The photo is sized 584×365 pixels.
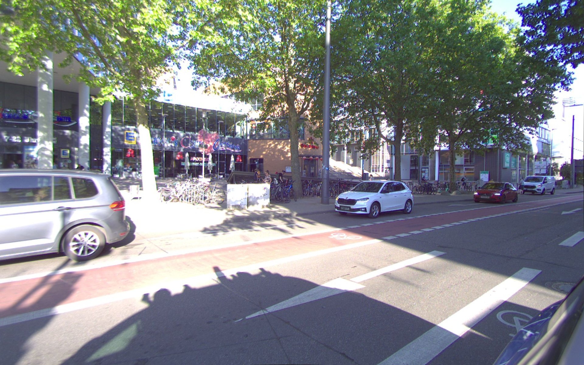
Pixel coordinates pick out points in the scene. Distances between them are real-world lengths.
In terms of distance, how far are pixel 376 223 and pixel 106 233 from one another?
25.3 feet

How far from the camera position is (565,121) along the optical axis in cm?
7854

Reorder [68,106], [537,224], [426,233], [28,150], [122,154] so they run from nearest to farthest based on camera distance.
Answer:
[426,233] → [537,224] → [28,150] → [68,106] → [122,154]

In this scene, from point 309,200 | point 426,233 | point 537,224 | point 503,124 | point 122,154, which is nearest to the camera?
point 426,233

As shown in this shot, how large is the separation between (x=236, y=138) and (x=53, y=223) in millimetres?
41295

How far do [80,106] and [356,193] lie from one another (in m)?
27.1

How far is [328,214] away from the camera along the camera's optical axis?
12.4 meters

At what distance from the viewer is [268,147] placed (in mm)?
45620

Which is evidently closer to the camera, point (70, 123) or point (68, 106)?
point (70, 123)

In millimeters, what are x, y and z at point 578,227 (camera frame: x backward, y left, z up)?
(-9262, -8898, -1420)

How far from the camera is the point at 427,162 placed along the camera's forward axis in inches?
2655

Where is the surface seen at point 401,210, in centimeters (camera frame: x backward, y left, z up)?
(-1396, -526, -140)

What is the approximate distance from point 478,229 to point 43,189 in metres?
10.6

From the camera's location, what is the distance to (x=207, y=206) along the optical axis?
13.3 metres

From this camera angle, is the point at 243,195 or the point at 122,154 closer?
the point at 243,195

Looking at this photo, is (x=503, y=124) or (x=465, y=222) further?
(x=503, y=124)

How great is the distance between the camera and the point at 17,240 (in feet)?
16.1

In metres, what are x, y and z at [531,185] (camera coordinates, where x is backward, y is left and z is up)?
(-31.90, -25.73, -0.68)

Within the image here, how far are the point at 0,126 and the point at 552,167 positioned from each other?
230 feet

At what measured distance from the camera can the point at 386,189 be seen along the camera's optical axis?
476 inches

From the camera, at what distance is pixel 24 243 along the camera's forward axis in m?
4.99

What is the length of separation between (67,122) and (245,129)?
22.8m

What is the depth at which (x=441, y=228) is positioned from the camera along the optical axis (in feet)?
29.7
